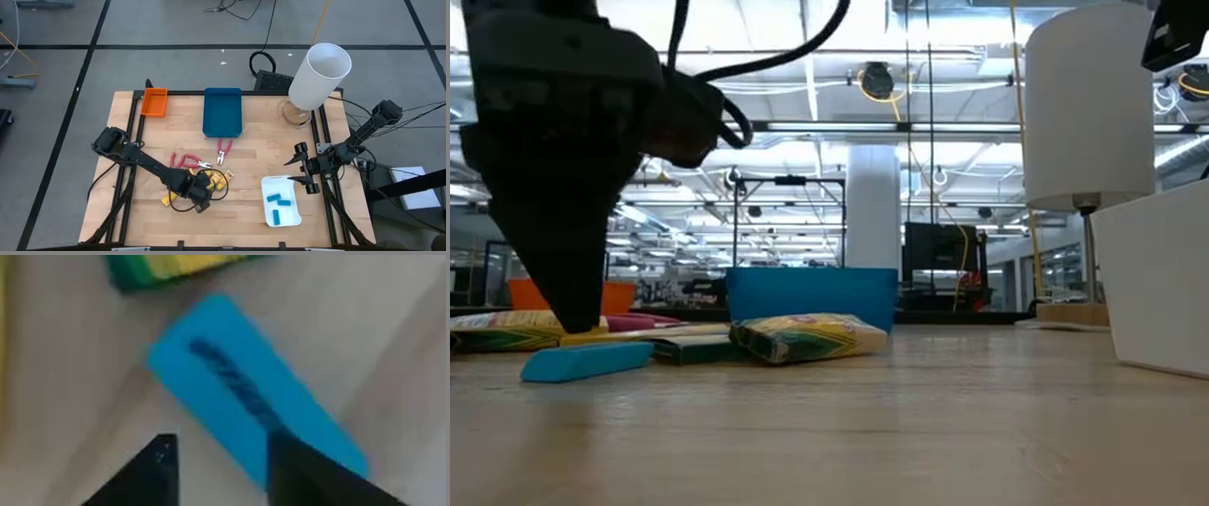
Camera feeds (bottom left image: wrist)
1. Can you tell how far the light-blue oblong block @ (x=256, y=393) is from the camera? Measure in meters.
0.124
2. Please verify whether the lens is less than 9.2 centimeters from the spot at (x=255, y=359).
nope
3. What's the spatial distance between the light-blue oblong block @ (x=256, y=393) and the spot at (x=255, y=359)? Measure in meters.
0.008
